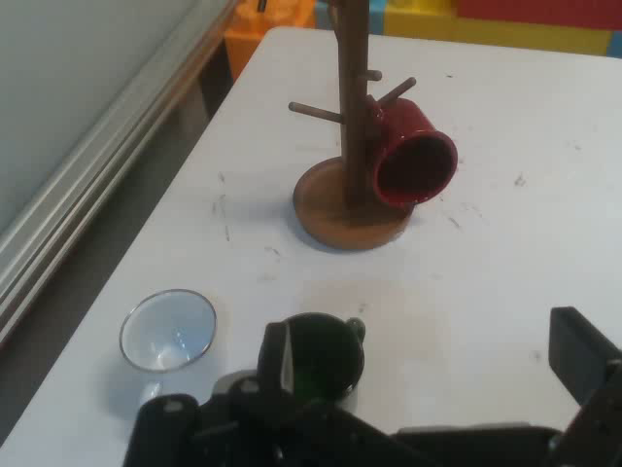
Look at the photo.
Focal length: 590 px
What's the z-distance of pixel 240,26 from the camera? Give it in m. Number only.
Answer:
1.211
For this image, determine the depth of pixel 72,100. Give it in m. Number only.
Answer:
0.850
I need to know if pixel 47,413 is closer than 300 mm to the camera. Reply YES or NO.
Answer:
NO
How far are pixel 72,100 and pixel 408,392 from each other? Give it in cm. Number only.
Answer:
62.3
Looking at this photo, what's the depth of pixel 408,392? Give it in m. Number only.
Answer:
0.565
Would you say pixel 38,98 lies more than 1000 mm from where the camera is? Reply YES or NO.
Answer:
NO
